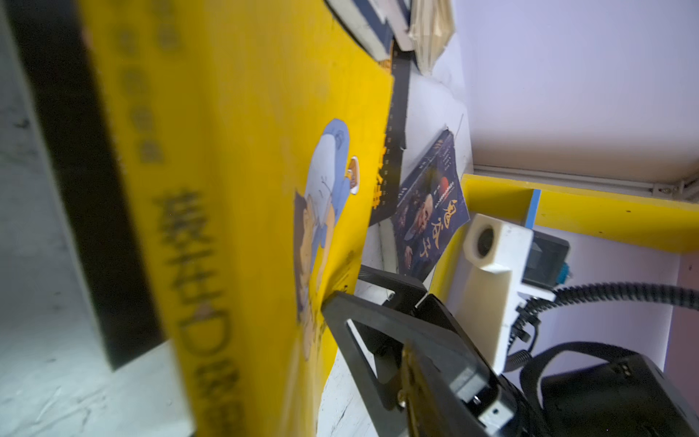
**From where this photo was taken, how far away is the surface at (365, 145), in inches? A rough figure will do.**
Around 6 in.

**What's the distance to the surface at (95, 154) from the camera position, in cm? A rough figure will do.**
I'd estimate 6 cm.

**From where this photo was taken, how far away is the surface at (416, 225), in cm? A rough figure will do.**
Looks like 30 cm.

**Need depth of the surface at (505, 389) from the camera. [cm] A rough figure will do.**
Roughly 13 cm from the viewpoint.

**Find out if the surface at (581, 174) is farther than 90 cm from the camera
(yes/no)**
no

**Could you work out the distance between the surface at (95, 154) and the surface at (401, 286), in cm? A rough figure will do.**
Around 18 cm.

